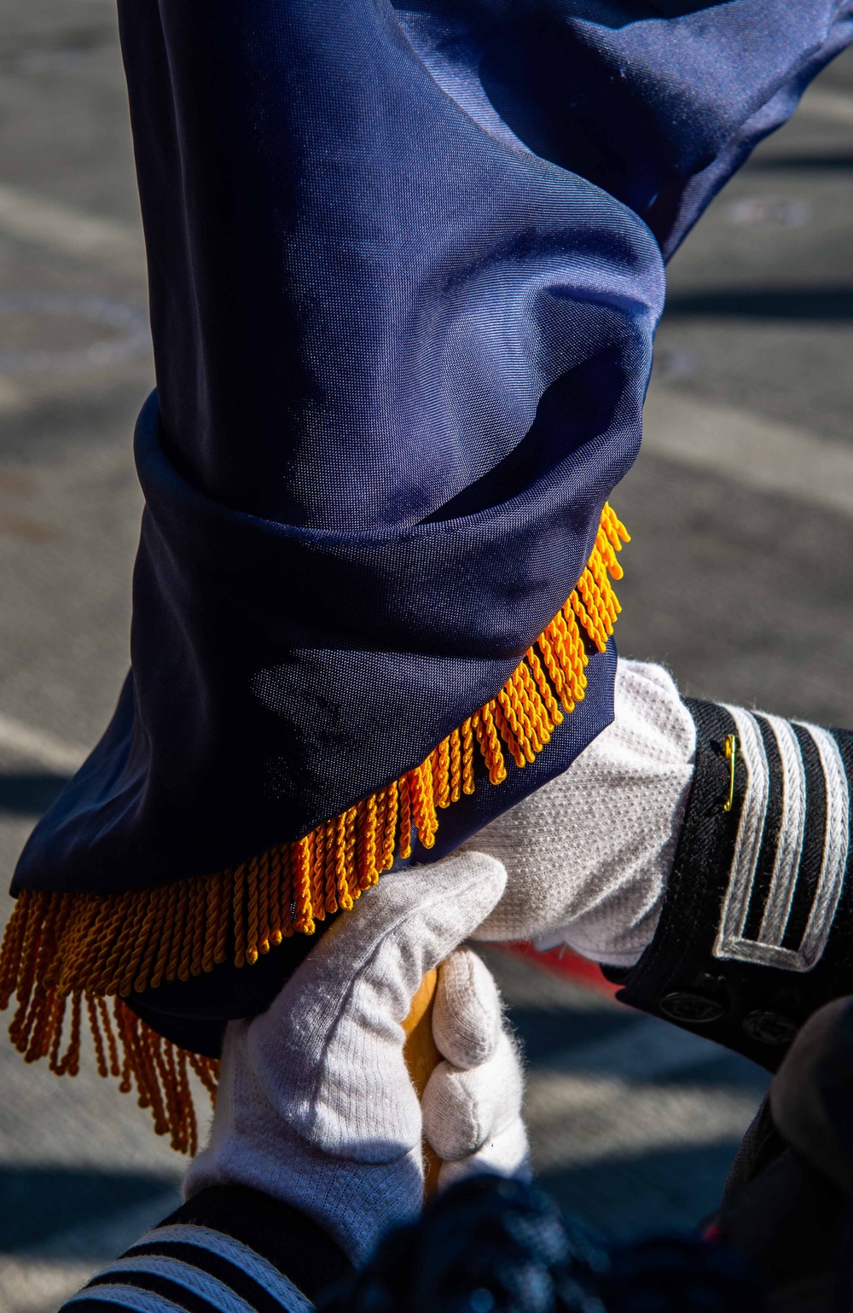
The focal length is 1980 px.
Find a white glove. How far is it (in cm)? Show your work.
Position in the image: (353, 1062)
Edges: (294, 1205), (491, 857)
Size in pixels = √((491 − 294)² + (1205 − 857)²) = 400 px
Physical size ≈ 12.5 cm
Depth = focal length × physical size ÷ size in pixels = 1980 × 12.5 ÷ 400 = 61.9 cm
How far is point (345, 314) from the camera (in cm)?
56.0
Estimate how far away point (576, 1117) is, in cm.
91.2
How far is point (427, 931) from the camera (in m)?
0.623
